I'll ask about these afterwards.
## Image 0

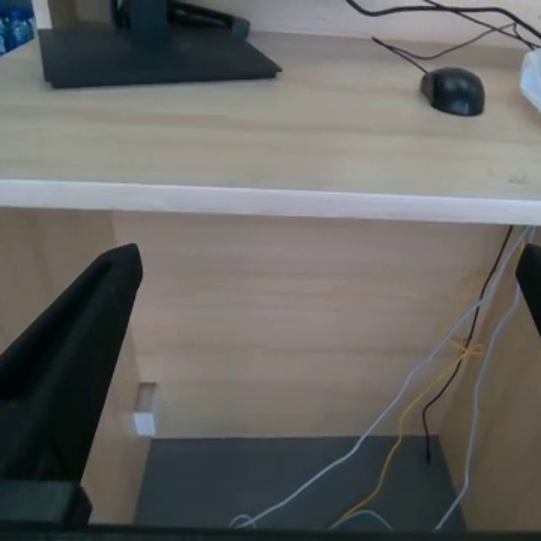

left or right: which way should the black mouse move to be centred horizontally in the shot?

Left

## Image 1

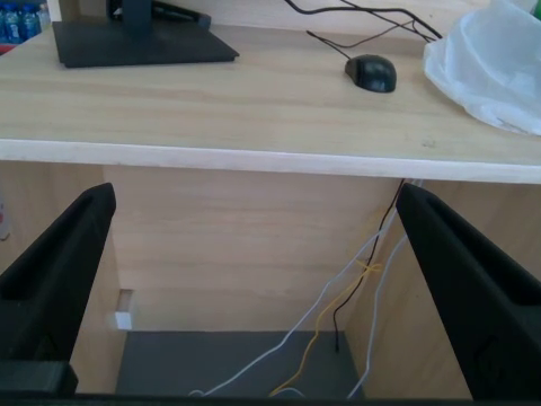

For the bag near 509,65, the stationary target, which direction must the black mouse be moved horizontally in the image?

Right

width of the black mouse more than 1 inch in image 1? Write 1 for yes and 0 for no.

1

